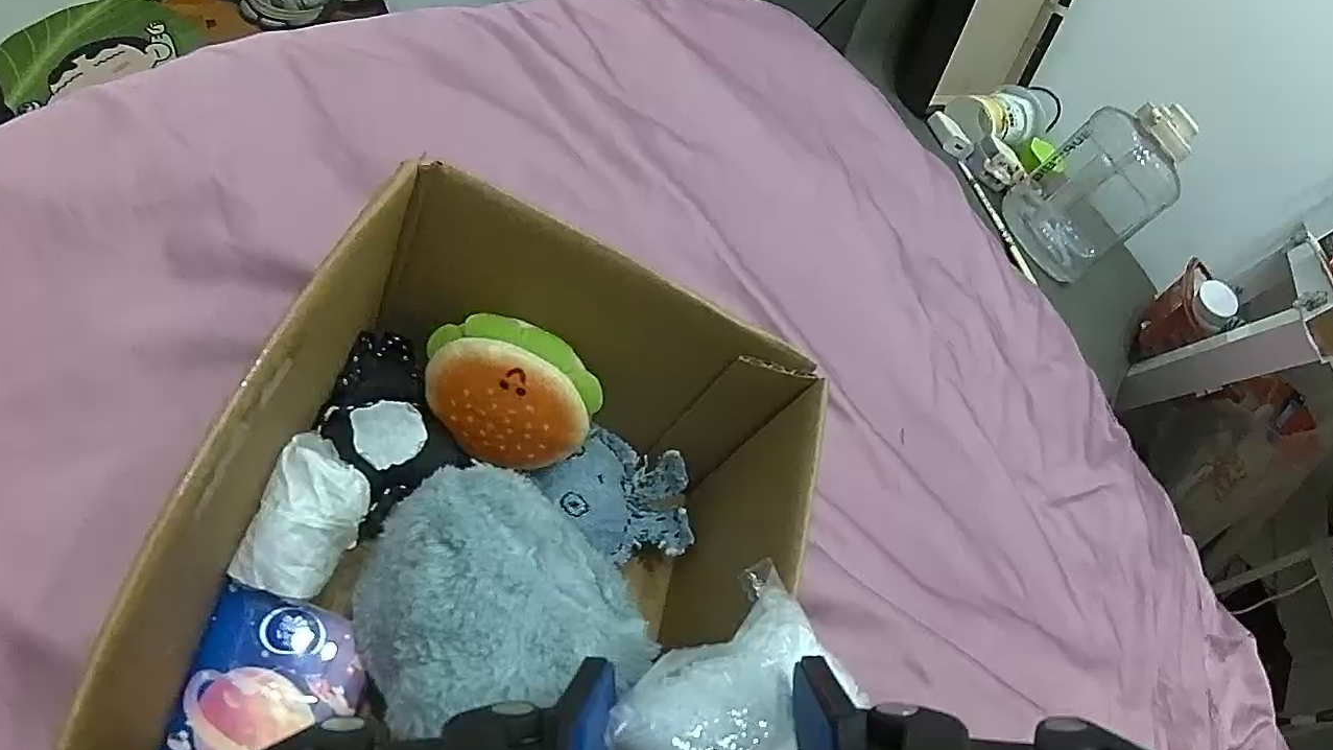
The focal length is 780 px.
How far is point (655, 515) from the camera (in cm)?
28.6
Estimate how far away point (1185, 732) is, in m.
0.49
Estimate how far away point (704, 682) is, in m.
0.15
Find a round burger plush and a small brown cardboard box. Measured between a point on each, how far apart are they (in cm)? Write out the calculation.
Round burger plush: at (514, 394), depth: about 24.6 cm
Small brown cardboard box: at (444, 248), depth: about 23.9 cm
Offset in the image plane: about 5.5 cm
Depth offset = 24.6 - 23.9 = 0.7 cm
Total distance = sqrt(offset in the image plane^2 + depth offset^2) = sqrt(5.5^2 + 0.7^2) = 5.5 cm
